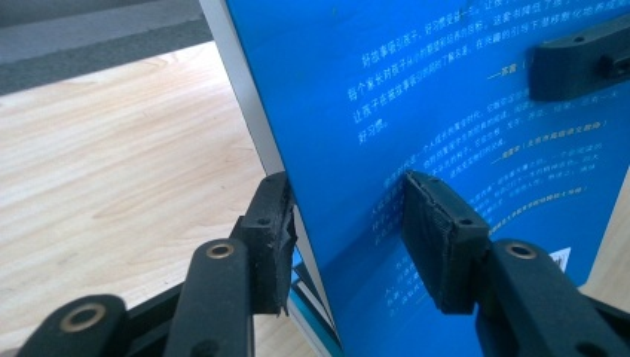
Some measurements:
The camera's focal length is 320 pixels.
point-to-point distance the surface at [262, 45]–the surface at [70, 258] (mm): 285
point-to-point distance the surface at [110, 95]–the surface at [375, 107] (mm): 367
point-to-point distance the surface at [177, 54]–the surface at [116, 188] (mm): 204
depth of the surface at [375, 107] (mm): 94
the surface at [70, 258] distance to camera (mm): 259
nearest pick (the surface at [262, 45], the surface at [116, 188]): surface at [262, 45]
